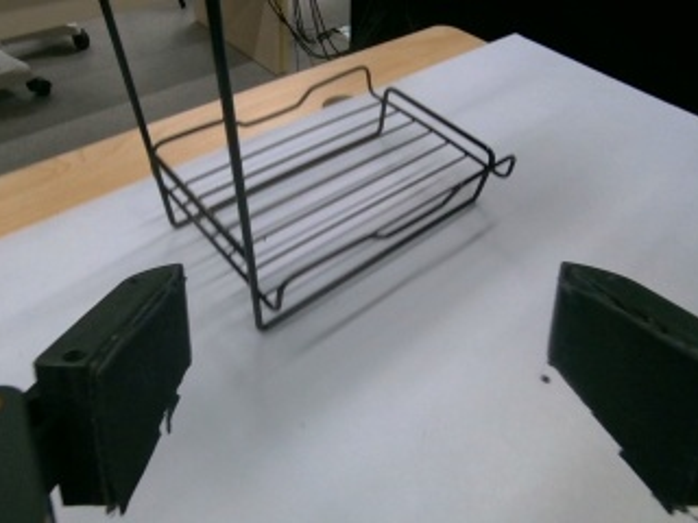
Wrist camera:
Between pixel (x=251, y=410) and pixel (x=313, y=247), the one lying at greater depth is pixel (x=313, y=247).
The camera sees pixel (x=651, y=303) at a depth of 79 mm.
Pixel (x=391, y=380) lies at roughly 259 mm from the camera.
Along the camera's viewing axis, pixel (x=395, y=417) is 246 mm out.
